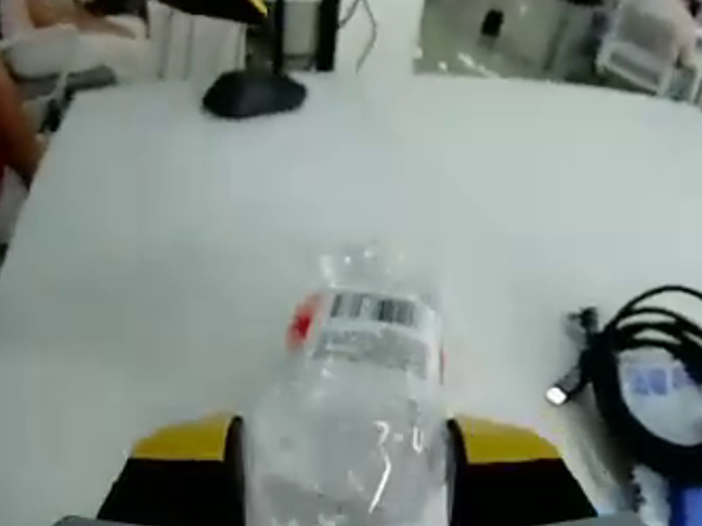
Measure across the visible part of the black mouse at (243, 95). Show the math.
Actual span ~ 9.1 cm
Endpoints: (206, 95), (304, 95)
Span in pixels = 304 - 206 = 98 px
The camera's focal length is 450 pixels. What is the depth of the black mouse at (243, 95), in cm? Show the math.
Depth = focal length * actual span / span in pixels = 450 * 9.1 / 98 = 41.8 cm
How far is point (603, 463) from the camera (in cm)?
15.7
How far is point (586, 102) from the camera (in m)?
0.585
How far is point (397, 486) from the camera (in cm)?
9.4
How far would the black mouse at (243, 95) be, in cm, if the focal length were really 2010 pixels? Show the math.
Depth = focal length * actual span / span in pixels = 2010 * 9.1 / 98 = 186.6 cm
